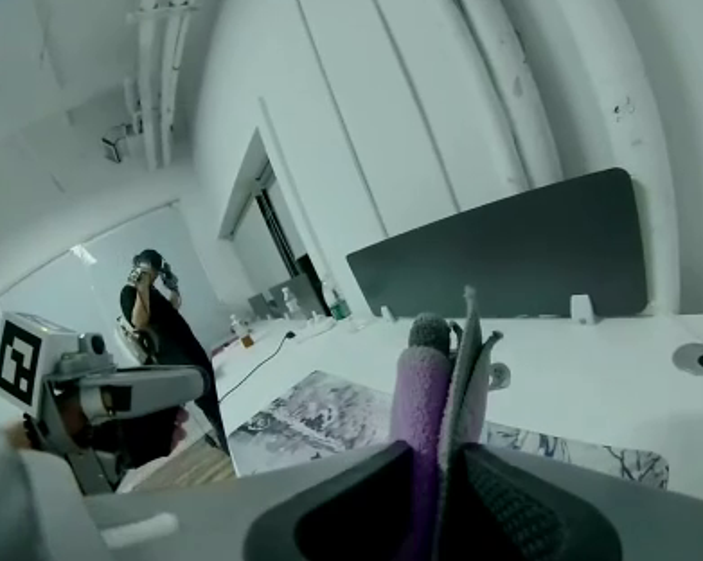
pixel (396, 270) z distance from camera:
74.5 centimeters.
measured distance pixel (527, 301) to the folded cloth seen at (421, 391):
46.5 centimeters.
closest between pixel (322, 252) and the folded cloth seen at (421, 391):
The folded cloth seen at (421, 391).
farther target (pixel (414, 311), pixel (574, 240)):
Pixel (414, 311).
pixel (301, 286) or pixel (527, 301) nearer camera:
Pixel (527, 301).
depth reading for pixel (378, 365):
62.3 centimeters.
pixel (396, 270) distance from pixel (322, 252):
63.2 centimeters.
